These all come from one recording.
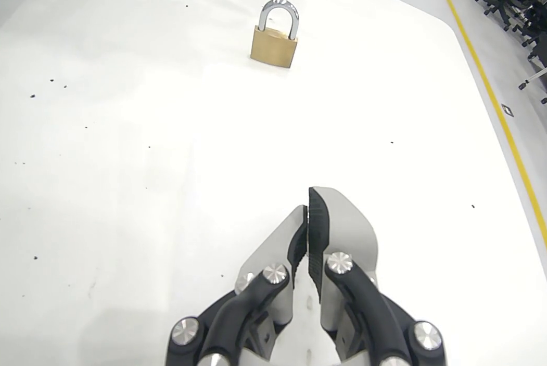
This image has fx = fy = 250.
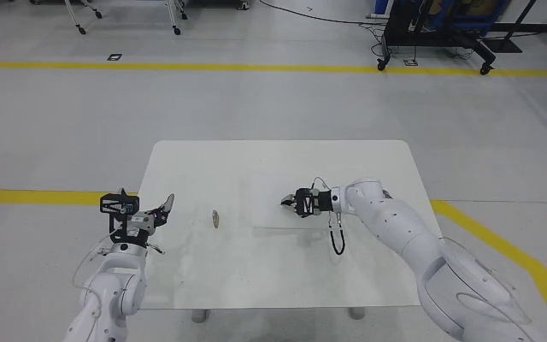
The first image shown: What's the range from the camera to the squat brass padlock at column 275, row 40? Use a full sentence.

Judging by eye, the squat brass padlock at column 275, row 40 is 0.251 meters from the camera.

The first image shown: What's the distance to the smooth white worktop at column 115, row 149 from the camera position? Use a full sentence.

The distance between the lens and the smooth white worktop at column 115, row 149 is 0.185 meters.

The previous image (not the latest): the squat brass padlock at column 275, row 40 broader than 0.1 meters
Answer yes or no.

no

